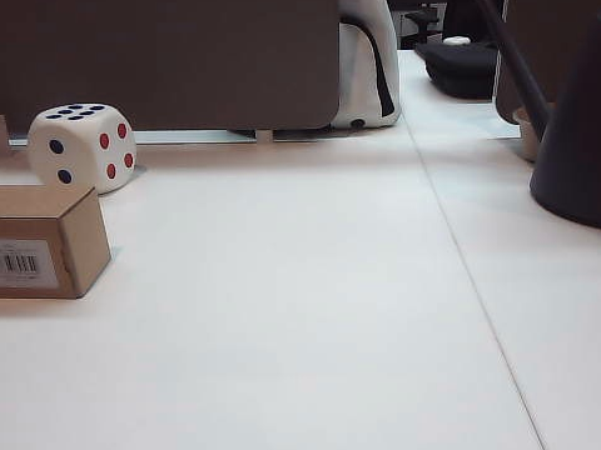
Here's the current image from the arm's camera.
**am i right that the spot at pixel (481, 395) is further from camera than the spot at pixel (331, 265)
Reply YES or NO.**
NO

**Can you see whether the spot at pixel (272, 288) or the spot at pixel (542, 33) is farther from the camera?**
the spot at pixel (542, 33)

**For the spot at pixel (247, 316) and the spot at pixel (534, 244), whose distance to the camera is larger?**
the spot at pixel (534, 244)

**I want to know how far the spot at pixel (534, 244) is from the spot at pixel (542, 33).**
29.6 cm

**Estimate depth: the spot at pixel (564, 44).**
65.4 cm

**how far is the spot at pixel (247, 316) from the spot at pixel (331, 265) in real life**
9.4 cm

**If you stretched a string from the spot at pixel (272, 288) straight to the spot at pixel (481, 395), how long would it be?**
18.0 cm

